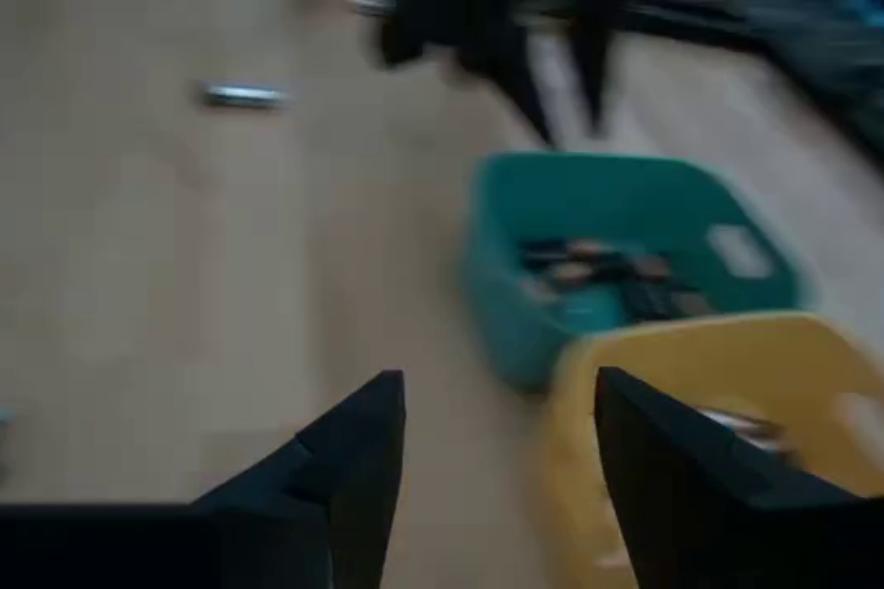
Operator: What lateral correction lines the TCP up with the small battery seen at (x=223, y=95)? Reply in plain English.
Robot: That's 0.14 m left.
Operator: Need depth of the small battery seen at (x=223, y=95) from the camera. Reply in plain English.
Robot: Somewhere near 0.31 m.
